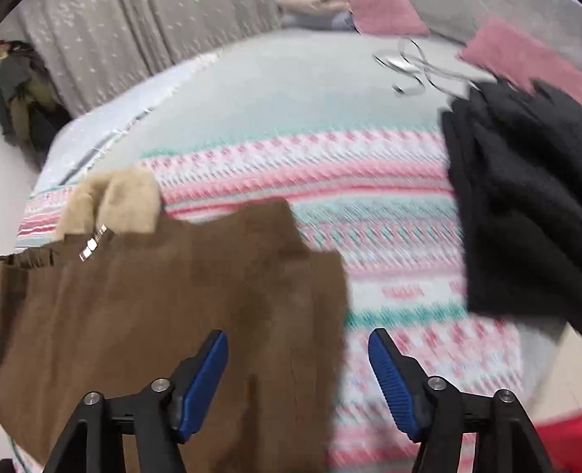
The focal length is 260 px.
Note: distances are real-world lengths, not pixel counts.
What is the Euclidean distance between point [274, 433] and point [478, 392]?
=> 16.6 cm.
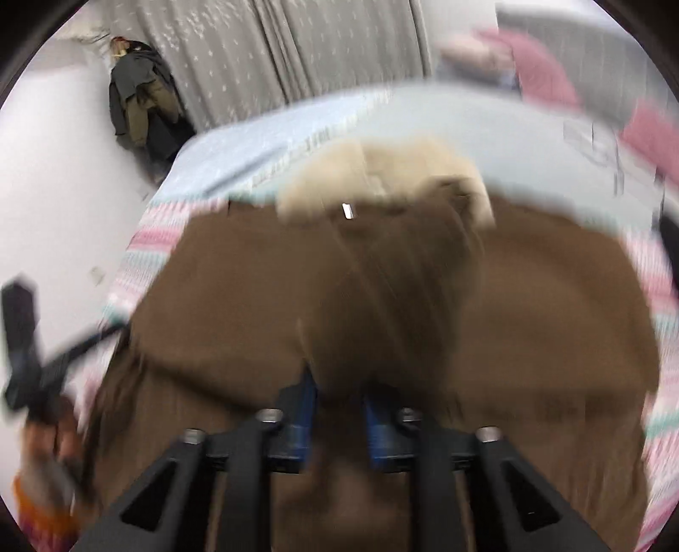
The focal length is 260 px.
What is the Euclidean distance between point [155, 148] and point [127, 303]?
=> 170.7 cm.
